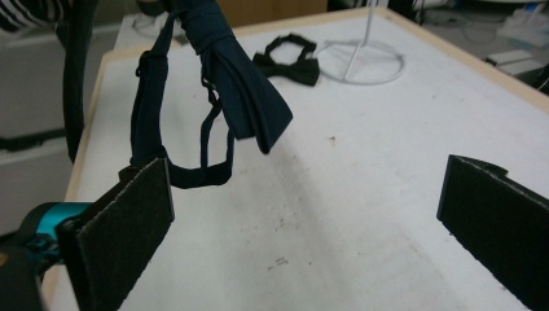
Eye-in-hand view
please estimate depth for the spot at pixel (465,141)
0.291 m from the camera.
What's the spatial distance between the spot at pixel (433,130) and the spot at pixel (459,231)?
Around 0.255 m, point to point.
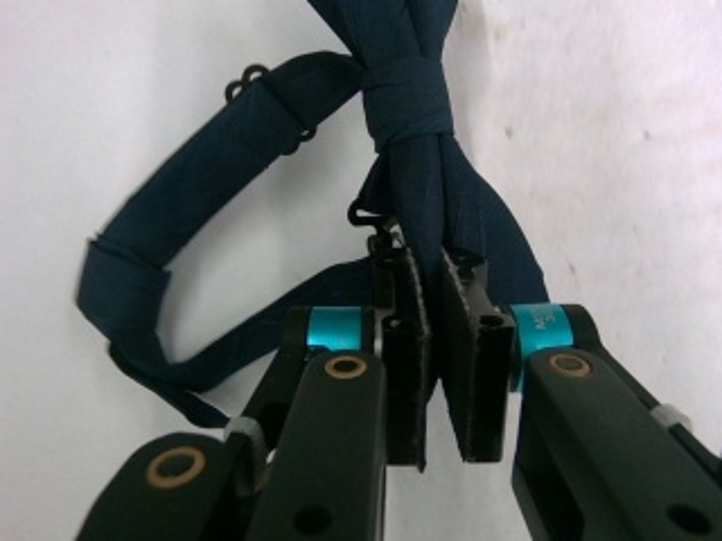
please estimate depth for the spot at pixel (219,413)
0.118 m from the camera.
What's the spatial distance between the spot at pixel (711,260) and the spot at pixel (488,503)?
Around 0.086 m, point to point.
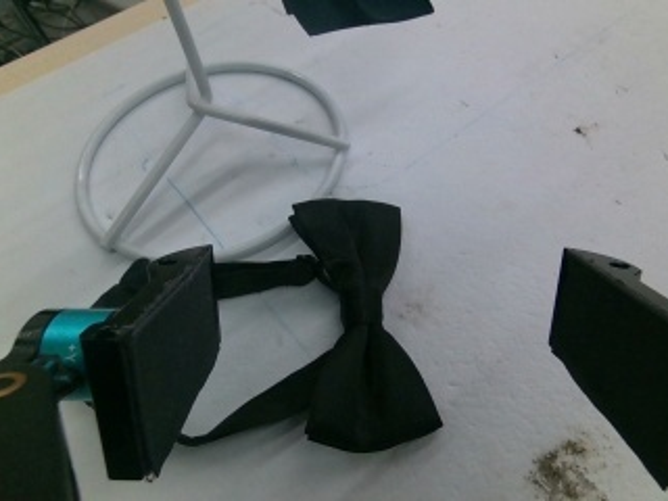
please estimate depth for the spot at pixel (335,97)
0.249 m from the camera.
What's the spatial distance between the spot at pixel (17,218) and the spot at pixel (662,67)?
Around 0.341 m, point to point.
